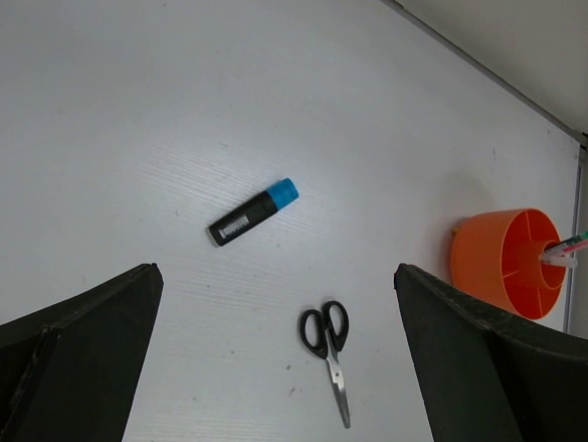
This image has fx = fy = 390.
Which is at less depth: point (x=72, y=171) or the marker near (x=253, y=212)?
point (x=72, y=171)
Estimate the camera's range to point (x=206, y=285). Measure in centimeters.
39.6 cm
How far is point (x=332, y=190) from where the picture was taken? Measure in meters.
0.479 m
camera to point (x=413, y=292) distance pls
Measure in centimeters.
13.1 cm
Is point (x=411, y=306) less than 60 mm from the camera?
no
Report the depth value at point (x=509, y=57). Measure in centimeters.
63.3 cm
